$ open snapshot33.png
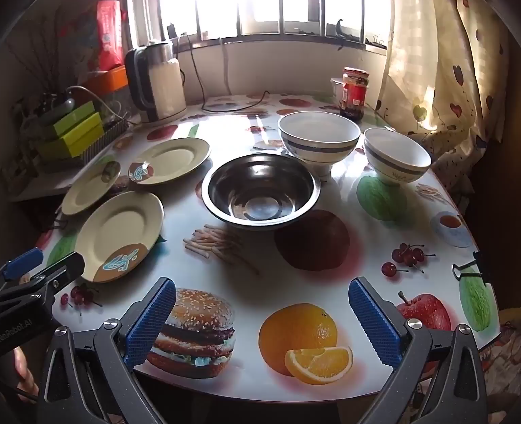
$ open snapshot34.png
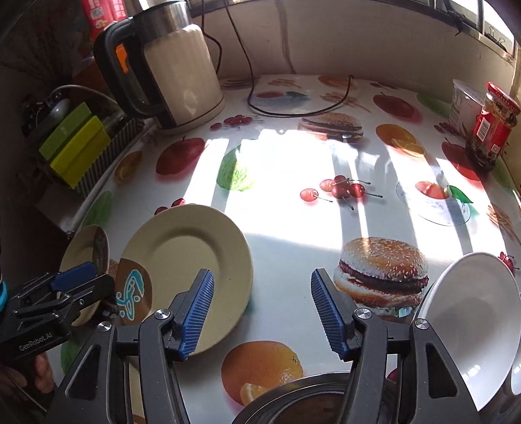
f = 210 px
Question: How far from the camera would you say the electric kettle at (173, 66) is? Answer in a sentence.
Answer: The z-distance from the camera to the electric kettle at (173, 66) is 240 millimetres.

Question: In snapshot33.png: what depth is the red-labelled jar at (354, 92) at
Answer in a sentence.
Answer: The picture puts the red-labelled jar at (354, 92) at a depth of 408 millimetres.

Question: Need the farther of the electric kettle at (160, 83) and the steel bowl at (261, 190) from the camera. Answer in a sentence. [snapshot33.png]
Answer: Seen from the camera, of the electric kettle at (160, 83) and the steel bowl at (261, 190) the further one is the electric kettle.

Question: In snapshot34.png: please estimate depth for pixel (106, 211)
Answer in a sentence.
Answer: Looking through the camera, pixel (106, 211) is about 266 millimetres away.

